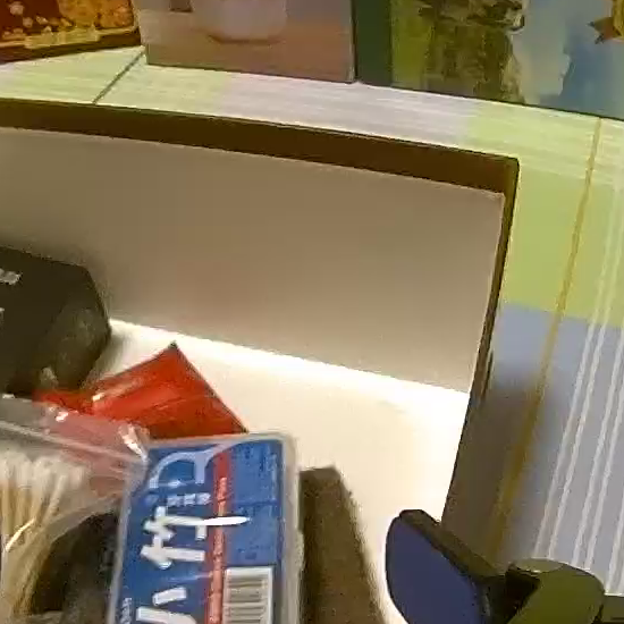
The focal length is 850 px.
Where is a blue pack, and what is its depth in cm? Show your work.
Location: (204, 614)
Edges: (115, 570), (300, 570)
Size in the image = 300 - 115 = 185 px
Actual size: about 5.4 cm
Distance = focal length * actual size / size in the image = 850 * 5.4 / 185 = 24.8 cm
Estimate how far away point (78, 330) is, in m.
0.340
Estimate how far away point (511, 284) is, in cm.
35.8
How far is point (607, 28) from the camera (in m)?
0.386
